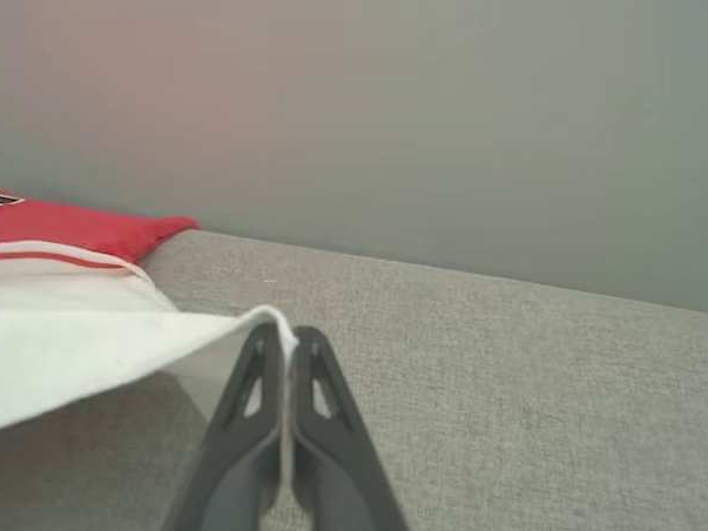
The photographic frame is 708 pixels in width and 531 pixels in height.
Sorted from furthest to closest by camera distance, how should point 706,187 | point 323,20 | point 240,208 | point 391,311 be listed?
point 240,208, point 706,187, point 323,20, point 391,311

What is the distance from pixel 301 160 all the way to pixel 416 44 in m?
0.12

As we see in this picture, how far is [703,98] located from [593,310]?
0.580 feet

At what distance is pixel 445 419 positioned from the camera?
22.8 cm

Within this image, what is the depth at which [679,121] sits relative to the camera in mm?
395

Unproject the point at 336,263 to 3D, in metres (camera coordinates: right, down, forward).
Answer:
(-0.009, 0.000, 0.296)

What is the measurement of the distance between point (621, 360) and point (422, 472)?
0.12 meters

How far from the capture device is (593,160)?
0.42m

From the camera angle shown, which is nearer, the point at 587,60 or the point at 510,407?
the point at 510,407

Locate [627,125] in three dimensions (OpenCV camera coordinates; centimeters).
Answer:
(17.5, -9.0, 40.3)

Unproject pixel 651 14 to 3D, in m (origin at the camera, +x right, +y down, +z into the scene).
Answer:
(0.166, -0.141, 0.355)

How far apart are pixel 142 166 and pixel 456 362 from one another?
0.32 metres

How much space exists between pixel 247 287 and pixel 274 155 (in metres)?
0.20

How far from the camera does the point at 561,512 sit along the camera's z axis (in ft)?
0.68

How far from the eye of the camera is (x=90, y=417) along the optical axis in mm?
201

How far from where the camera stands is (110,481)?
18.6cm

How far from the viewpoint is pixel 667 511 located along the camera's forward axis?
0.22m

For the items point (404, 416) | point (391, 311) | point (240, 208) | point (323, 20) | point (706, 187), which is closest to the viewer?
point (404, 416)

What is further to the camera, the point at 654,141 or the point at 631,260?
the point at 631,260

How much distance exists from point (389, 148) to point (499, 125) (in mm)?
77

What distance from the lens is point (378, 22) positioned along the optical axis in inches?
14.73

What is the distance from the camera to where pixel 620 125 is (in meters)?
0.40

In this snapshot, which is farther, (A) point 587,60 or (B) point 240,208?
(B) point 240,208
